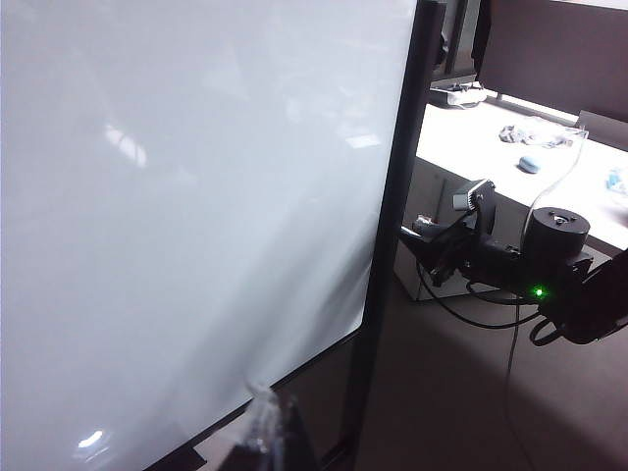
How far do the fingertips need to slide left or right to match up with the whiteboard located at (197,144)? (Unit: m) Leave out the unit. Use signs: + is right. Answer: -0.098
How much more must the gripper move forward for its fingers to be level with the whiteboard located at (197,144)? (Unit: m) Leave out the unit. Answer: 0.297
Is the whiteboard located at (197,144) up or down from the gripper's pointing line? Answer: down
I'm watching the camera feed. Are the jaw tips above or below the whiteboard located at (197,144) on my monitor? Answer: below
